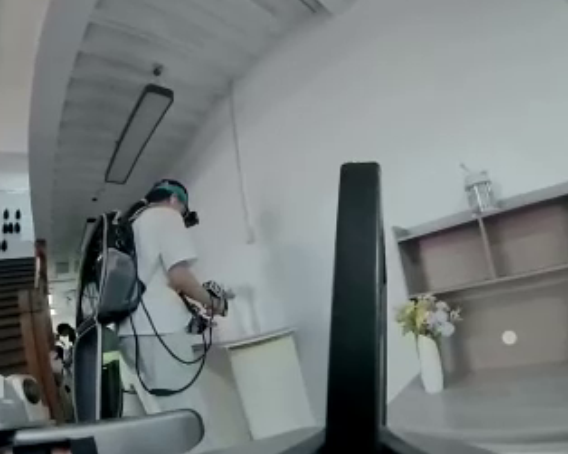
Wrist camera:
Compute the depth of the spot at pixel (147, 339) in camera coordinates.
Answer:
Looking through the camera, the spot at pixel (147, 339) is about 105.5 centimeters away.
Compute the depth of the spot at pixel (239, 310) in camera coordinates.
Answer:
Looking through the camera, the spot at pixel (239, 310) is about 186.7 centimeters away.
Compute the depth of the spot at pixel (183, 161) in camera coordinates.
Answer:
Looking through the camera, the spot at pixel (183, 161) is about 271.7 centimeters away.
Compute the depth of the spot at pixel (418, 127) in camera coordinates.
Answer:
Looking through the camera, the spot at pixel (418, 127) is about 103.8 centimeters away.
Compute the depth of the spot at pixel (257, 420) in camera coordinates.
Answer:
Looking through the camera, the spot at pixel (257, 420) is about 97.4 centimeters away.
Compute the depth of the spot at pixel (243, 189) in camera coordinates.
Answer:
Looking through the camera, the spot at pixel (243, 189) is about 190.3 centimeters away.
